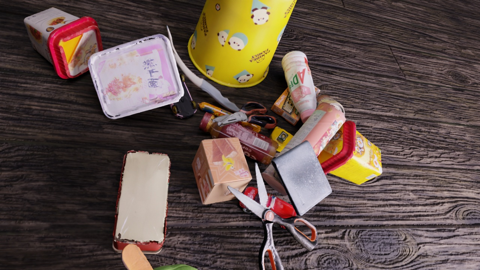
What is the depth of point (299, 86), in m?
0.836
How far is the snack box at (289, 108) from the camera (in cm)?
90.6
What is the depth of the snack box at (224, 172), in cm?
67.3
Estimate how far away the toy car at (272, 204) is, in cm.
69.3
